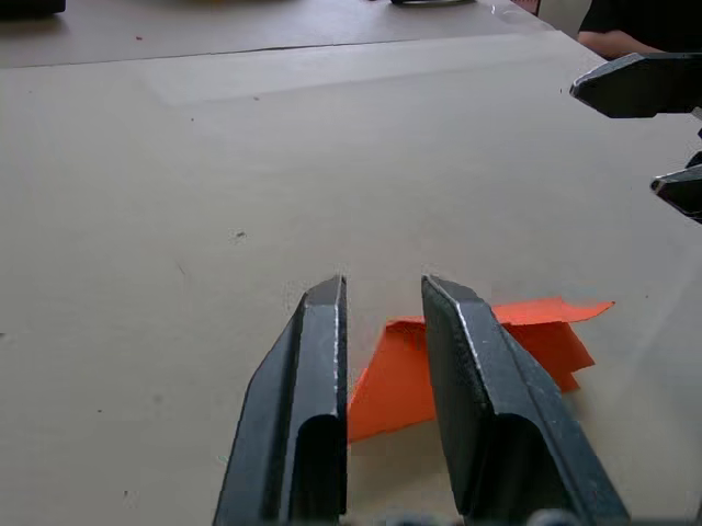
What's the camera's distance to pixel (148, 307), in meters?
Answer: Pixel (148, 307) sits about 0.177 m away.
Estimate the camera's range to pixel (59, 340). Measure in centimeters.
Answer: Roughly 15.9 cm.
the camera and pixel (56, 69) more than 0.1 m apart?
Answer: yes
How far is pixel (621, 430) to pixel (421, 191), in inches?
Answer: Best guess: 6.6 in.
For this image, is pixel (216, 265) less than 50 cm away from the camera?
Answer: yes
